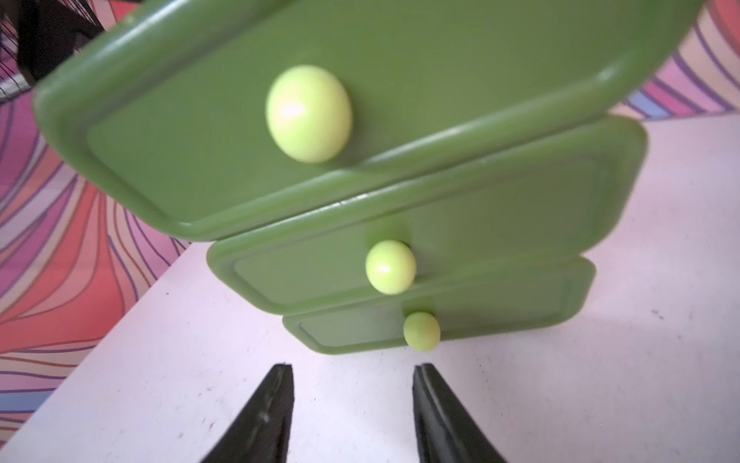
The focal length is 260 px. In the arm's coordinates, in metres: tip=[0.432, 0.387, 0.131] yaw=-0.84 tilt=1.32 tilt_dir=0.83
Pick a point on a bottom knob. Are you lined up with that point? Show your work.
Bottom knob: at (421, 330)
Where the gripper would land if it went straight down: (424, 448)
Gap right in the image ~ 0.017 m
Gap up in the image ~ 0.046 m
Image right, in the arm's axes = (cos(yaw), sin(yaw)) = (cos(-0.84), sin(-0.84)) = (0.667, -0.745)
Image up, in the arm's axes = (-sin(yaw), cos(yaw)) = (0.745, 0.667)
Move = gap right * image right + gap up * image up = 0.017 * (0.667, -0.745) + 0.046 * (0.745, 0.667) = (0.046, 0.018) m
New position = tip + move = (0.432, 0.387) + (0.046, 0.018) = (0.478, 0.405) m
Length of the move = sqrt(0.046**2 + 0.018**2) = 0.049 m
Lined up (within 0.02 m)? 0.049 >= 0.02, so no
